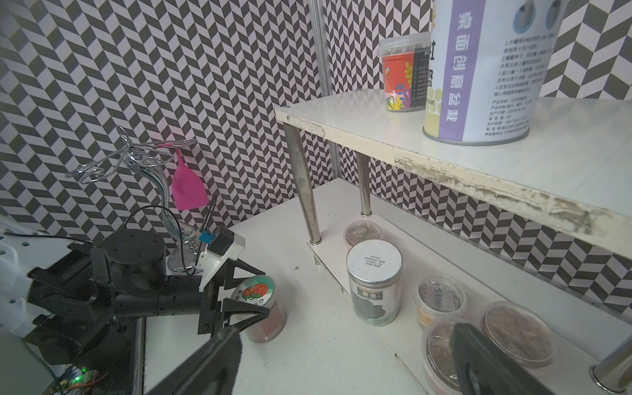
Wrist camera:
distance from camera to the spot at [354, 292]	33 centimeters
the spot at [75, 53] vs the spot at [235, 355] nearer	the spot at [235, 355]
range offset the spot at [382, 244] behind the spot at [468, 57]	22 centimeters
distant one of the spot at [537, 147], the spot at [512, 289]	the spot at [512, 289]
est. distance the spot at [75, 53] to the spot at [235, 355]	70 centimeters
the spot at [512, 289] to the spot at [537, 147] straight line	43 centimeters
